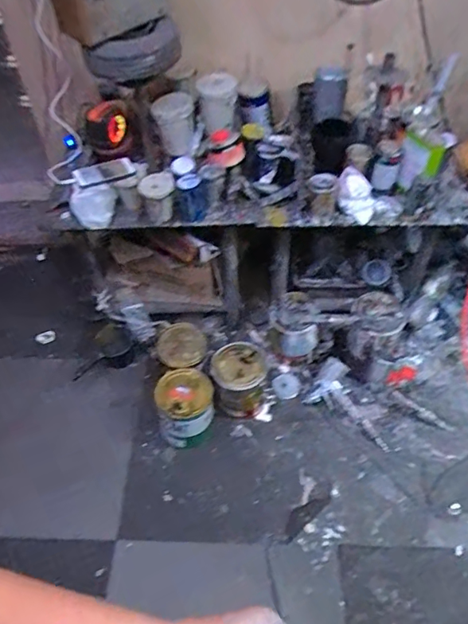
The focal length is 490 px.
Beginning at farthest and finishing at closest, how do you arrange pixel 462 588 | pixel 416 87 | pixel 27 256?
pixel 27 256 > pixel 416 87 > pixel 462 588

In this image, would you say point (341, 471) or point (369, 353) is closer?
point (341, 471)

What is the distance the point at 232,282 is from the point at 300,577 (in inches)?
35.22

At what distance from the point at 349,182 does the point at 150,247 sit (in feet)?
2.19

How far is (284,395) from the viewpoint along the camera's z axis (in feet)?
5.43

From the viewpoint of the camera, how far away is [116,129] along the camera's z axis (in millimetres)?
1503

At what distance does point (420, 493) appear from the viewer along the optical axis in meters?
1.42

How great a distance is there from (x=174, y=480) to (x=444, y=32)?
1.55 m

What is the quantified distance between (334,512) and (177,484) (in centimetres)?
46.5

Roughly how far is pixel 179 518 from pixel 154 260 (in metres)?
0.81

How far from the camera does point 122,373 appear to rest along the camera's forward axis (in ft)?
5.70

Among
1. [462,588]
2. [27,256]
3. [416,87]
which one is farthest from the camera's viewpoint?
[27,256]

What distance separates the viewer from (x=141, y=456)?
1.55m

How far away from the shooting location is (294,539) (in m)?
1.35

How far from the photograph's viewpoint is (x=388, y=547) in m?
1.32

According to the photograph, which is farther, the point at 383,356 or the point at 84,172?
the point at 383,356

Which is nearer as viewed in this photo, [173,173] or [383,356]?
[173,173]

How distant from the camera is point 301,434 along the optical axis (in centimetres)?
152.1

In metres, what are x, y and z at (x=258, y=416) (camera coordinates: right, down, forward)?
(0.077, 0.331, 1.555)

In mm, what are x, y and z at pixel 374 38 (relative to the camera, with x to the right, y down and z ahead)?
(413, -804, 1449)

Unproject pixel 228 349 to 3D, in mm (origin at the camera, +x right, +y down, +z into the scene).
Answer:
(-18, 113, 1506)

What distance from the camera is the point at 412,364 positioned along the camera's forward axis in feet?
5.56

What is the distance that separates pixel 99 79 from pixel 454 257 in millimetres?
1268
